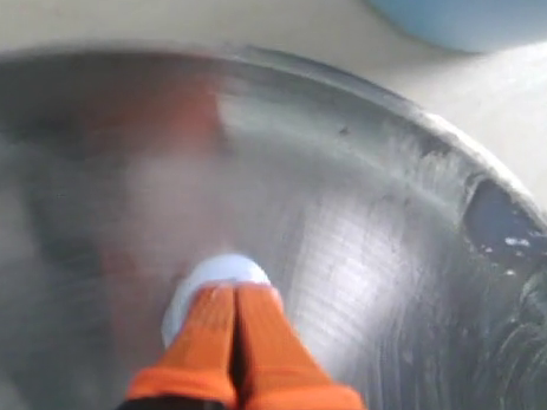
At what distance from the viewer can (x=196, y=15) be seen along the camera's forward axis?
0.13 metres

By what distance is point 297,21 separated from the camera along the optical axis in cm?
14.1

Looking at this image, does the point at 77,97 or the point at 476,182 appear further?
the point at 476,182

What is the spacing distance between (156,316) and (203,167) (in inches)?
1.44

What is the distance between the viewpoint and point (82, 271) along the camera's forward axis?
0.424ft

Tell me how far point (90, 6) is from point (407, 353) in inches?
4.60

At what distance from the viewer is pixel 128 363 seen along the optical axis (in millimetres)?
135

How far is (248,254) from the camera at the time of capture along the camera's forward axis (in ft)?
0.46

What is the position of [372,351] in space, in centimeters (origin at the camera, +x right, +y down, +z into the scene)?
(2.5, 3.8, 15.5)

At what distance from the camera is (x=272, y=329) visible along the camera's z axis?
98mm

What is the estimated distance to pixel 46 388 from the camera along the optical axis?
130 millimetres

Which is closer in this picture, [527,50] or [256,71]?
[256,71]

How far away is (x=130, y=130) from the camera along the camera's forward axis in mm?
124

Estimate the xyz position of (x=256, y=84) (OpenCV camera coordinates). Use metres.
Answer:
(-0.004, -0.026, 0.126)

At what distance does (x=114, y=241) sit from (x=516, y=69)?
0.12 m

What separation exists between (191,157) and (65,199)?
0.03 metres

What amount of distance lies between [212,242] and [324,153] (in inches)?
1.37

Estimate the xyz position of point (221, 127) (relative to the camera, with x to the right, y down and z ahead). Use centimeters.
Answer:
(-1.2, -1.8, 13.1)

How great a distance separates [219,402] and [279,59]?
0.08m

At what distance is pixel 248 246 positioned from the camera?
0.14m

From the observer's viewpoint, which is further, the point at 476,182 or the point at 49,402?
the point at 476,182
